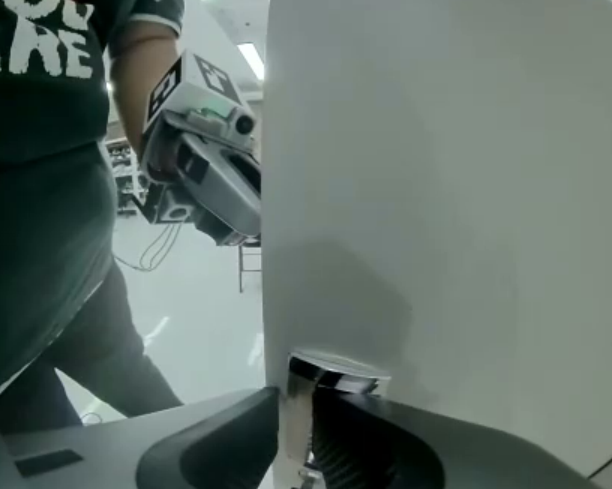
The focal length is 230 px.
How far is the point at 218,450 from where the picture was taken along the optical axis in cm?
5.3

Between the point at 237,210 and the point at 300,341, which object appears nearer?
the point at 300,341

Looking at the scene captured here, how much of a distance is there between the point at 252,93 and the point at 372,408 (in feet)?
18.279

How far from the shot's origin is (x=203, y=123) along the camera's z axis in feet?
0.574

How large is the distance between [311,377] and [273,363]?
0.022 metres

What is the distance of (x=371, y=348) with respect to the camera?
0.093 metres

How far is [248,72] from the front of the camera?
12.335 ft

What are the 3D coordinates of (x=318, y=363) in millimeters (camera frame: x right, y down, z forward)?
(6, 52, 91)

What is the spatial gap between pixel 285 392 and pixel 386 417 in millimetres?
54

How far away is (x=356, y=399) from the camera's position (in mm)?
78

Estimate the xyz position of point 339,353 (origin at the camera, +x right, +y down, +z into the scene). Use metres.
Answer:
(0.016, 0.050, 0.096)

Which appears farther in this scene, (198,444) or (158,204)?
(158,204)

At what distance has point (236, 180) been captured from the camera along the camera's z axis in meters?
0.167

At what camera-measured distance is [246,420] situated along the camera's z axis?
70mm

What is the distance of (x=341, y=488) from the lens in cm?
6.2

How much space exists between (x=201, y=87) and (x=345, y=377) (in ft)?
0.756

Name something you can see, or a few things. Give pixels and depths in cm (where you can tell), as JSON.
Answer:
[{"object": "shiny metal handle", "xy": [335, 375], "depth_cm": 8.8}, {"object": "open locker door", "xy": [498, 191]}]

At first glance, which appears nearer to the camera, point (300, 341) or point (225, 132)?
point (300, 341)
